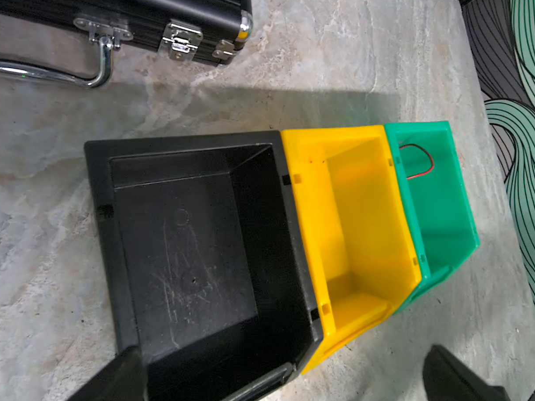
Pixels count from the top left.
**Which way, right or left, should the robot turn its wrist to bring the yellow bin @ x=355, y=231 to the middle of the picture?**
right

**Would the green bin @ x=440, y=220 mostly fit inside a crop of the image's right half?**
yes

